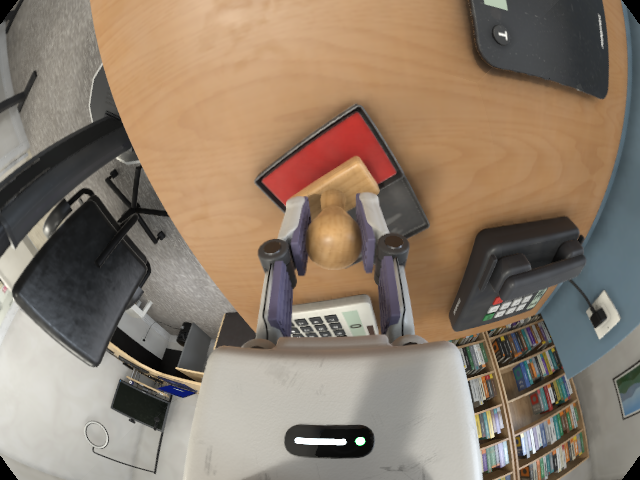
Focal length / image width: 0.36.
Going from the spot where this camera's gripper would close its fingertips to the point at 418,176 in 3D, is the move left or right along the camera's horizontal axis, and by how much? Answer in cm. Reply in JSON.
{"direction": "right", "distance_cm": 8.4}

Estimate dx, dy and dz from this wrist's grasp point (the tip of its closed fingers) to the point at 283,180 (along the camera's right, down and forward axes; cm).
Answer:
(-3.9, -4.2, 5.6)

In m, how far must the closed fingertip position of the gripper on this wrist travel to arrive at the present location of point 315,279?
0.172

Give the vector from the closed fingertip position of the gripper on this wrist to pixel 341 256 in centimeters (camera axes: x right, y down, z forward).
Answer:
(0.3, 1.7, -2.1)

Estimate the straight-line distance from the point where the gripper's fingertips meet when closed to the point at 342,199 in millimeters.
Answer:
24

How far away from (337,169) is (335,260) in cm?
7.0

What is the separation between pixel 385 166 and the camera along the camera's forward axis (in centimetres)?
18.0

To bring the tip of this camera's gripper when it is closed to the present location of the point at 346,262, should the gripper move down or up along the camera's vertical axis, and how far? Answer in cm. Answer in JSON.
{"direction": "down", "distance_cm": 2.1}

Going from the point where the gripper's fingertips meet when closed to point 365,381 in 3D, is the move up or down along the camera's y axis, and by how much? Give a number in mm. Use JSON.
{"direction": "down", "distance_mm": 42}

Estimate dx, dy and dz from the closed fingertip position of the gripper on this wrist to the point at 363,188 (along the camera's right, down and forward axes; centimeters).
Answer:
(2.2, -2.6, 1.8)

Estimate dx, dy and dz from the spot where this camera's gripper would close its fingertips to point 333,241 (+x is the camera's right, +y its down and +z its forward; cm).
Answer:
(-0.1, 1.0, -2.4)

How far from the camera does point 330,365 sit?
0.050 m

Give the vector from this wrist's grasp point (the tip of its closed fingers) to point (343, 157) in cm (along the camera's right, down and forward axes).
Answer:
(1.1, -5.7, 4.1)

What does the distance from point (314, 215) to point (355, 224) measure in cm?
5.6

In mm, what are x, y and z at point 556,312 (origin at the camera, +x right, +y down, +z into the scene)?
(554, 170, 322)

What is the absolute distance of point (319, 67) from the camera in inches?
5.57

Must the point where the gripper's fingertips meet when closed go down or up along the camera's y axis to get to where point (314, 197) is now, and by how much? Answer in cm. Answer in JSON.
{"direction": "up", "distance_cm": 2.1}

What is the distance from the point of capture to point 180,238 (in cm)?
142.4

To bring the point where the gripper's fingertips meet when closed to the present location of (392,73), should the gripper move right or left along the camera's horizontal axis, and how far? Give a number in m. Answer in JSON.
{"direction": "right", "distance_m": 0.048}
